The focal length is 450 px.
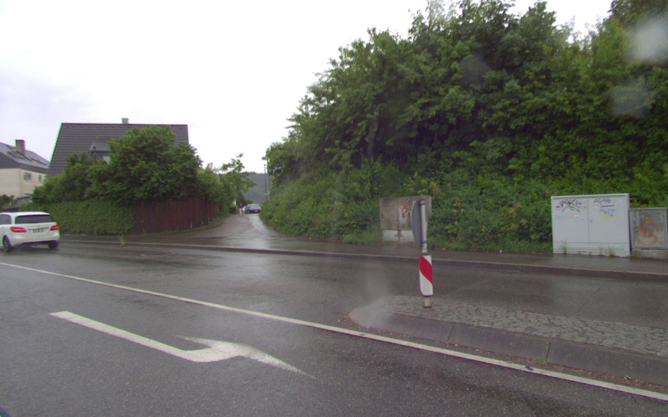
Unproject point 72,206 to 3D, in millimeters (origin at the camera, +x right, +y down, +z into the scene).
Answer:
(-14597, -117, 25759)

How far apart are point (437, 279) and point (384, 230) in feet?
8.65

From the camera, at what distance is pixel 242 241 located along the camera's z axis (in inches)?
738

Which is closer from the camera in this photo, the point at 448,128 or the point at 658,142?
the point at 658,142

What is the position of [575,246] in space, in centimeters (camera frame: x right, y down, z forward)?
(638, 98, 1151)

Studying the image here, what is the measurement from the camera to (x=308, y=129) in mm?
22273

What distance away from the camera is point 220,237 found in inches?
834

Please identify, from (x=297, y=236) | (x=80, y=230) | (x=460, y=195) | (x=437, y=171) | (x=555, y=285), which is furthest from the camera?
(x=80, y=230)

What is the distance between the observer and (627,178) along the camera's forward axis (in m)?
13.4

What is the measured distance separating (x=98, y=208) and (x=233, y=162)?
2390cm

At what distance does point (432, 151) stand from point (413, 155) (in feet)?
2.59

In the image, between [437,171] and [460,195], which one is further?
[437,171]

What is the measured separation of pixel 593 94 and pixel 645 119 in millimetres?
1661

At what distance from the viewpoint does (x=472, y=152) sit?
16.6m

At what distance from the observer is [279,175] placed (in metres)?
33.6

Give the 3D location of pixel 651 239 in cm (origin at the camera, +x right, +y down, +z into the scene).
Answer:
(769, 74, 1046)

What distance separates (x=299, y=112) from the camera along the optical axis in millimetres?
26040

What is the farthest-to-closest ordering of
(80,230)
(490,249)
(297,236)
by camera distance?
(80,230), (297,236), (490,249)

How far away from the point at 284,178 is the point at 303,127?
9.29 meters

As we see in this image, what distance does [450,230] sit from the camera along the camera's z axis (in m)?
13.8

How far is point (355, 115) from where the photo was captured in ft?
56.8

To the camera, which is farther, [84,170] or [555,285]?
[84,170]

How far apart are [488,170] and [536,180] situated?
5.89 ft
